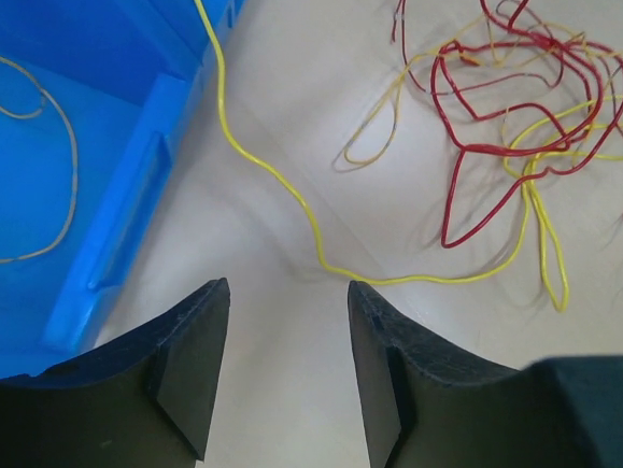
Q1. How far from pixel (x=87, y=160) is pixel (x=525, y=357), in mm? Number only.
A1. 290

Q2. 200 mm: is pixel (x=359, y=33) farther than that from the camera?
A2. Yes

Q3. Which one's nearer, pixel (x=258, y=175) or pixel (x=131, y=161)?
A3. pixel (x=131, y=161)

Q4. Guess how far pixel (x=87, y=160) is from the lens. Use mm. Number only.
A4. 230

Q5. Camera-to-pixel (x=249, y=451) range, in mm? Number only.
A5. 228

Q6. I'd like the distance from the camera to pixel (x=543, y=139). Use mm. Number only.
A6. 294

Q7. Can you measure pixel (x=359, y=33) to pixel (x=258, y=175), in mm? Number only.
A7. 118

